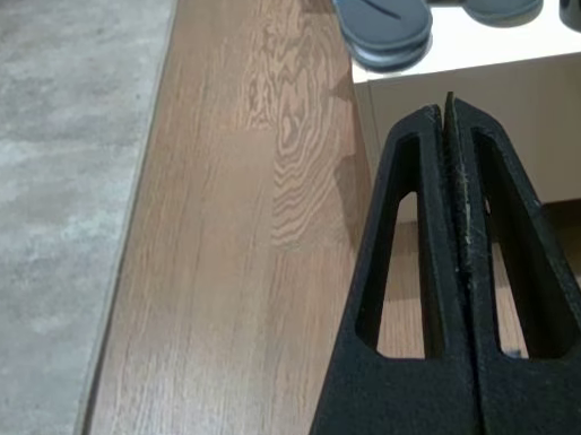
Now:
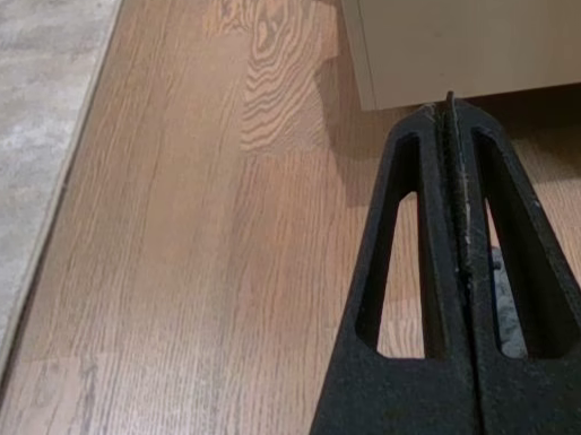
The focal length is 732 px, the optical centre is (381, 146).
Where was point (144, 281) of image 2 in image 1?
[193, 369]
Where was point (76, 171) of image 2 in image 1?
[128, 261]
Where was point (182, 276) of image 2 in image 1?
[226, 364]
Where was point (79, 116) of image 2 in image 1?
[128, 209]
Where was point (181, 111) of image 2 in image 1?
[218, 205]
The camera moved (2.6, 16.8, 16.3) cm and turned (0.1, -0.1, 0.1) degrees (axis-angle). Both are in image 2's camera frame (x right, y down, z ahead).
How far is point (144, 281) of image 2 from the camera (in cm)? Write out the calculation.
Same point in image 1: (193, 369)
Lens distortion: small
Corrected for the turn = (193, 369) rotated by (-0.1, 0.1, -0.1) degrees = (195, 371)
Disparity in y = 371 - 281 = 90 px
Pixels from centre = 371 - 146 = 225 px
Depth = (focal length × move down - pixels from centre × move ahead) / disparity = (732 × 16.8 - 225 × 16.3) / 90 = (12297.6 - 3667.5) / 90 = 8630.1 / 90 = 95.9 cm
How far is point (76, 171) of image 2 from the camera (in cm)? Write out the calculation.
Same point in image 1: (128, 261)
Lens distortion: small
Corrected for the turn = (128, 261) rotated by (-0.1, 0.1, -0.1) degrees = (130, 263)
Disparity in y = 263 - 171 = 92 px
Pixels from centre = 263 - 146 = 117 px
Depth = (focal length × move down - pixels from centre × move ahead) / disparity = (732 × 16.8 - 117 × 16.3) / 92 = (12297.6 - 1907.1) / 92 = 10390.5 / 92 = 112.9 cm
